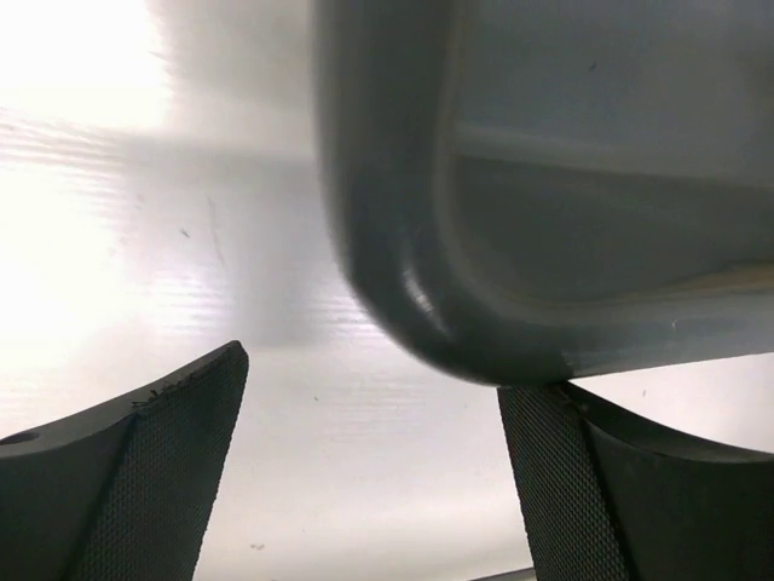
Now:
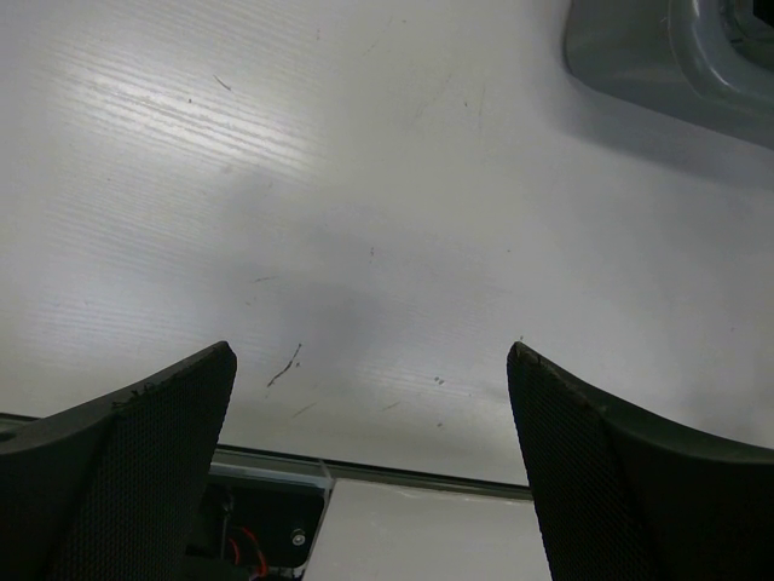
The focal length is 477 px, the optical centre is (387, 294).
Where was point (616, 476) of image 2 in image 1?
on the gripper
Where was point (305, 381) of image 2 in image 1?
out of view
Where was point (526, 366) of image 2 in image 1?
on the gripper
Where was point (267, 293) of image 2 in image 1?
out of view
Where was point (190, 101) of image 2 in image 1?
out of view
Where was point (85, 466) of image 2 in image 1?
on the gripper
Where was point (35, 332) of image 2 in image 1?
out of view
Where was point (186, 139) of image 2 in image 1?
out of view
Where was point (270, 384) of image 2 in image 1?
out of view
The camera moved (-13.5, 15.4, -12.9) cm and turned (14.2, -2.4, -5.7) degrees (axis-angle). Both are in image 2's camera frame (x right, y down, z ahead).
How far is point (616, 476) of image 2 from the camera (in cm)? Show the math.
Same point in image 1: it moves with the camera, so can't triangulate
Estimated depth ≈ 7.7 cm
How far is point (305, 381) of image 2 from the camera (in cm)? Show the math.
Same point in image 1: out of view, so can't triangulate
Estimated depth ≈ 35.6 cm
